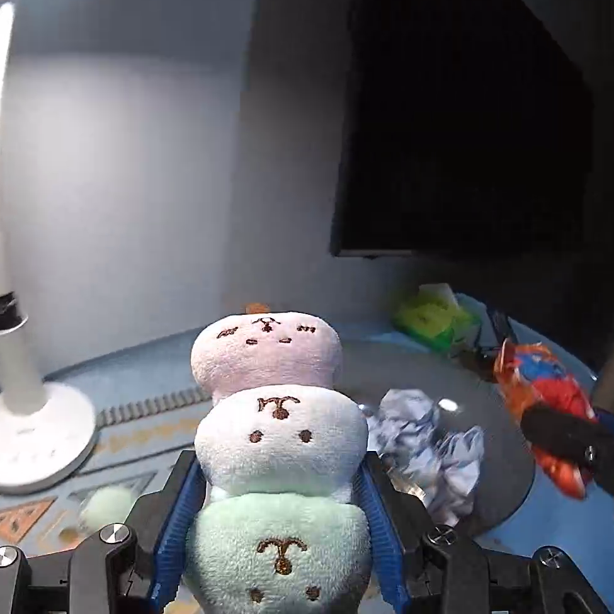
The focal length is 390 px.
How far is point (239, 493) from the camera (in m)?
0.101
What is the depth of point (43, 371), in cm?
42.1
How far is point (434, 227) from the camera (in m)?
0.496
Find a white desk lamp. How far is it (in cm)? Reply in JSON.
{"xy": [29, 436], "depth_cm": 32.8}
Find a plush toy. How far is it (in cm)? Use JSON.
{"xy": [250, 351], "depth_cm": 12.9}
